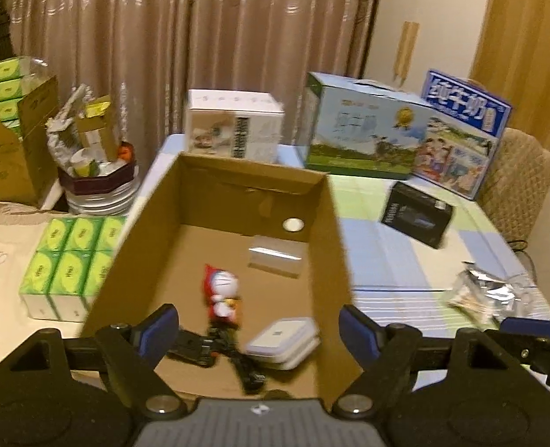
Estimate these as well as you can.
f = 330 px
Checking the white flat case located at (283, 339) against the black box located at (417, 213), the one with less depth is the white flat case.
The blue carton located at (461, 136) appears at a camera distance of 68.3 cm.
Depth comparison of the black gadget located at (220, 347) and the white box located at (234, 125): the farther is the white box.
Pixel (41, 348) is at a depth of 7.2 cm.
